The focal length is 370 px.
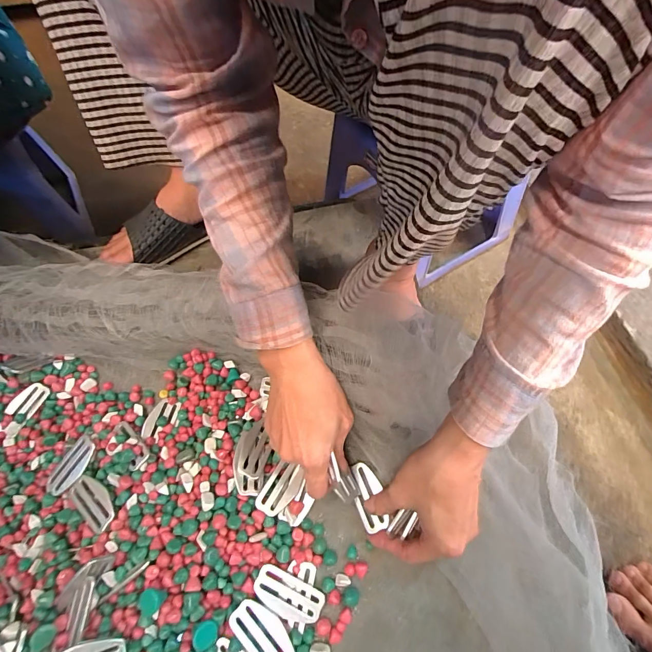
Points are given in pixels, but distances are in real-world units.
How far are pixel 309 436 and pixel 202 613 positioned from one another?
17.4 centimetres

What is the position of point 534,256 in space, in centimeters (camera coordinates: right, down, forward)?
(13.5, -4.5, 24.0)

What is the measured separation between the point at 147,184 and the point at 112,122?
56.8cm

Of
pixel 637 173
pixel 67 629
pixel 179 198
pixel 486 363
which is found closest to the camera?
pixel 637 173

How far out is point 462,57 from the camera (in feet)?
0.49

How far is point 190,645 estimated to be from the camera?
29.4cm

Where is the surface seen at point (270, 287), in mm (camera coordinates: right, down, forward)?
(-43, -30, 288)

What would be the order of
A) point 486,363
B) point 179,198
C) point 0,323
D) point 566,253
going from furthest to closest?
point 179,198, point 0,323, point 486,363, point 566,253

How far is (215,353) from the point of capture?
0.41 meters

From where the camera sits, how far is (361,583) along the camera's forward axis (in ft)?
1.05

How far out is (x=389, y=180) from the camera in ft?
0.90

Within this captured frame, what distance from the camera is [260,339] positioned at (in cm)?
29.6

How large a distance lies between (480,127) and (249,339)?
0.716 feet

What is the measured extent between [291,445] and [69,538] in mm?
230

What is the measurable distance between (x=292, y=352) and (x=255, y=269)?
2.80 inches

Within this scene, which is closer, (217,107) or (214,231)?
(217,107)

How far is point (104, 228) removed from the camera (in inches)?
32.05

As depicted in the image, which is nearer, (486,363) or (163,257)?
(486,363)

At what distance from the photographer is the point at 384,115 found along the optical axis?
215 mm

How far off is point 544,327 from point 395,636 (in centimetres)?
26.8

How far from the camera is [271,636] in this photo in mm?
295

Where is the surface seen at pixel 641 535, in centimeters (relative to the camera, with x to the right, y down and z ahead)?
(37.8, 25.1, 44.3)

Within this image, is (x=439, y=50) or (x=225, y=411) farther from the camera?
(x=225, y=411)
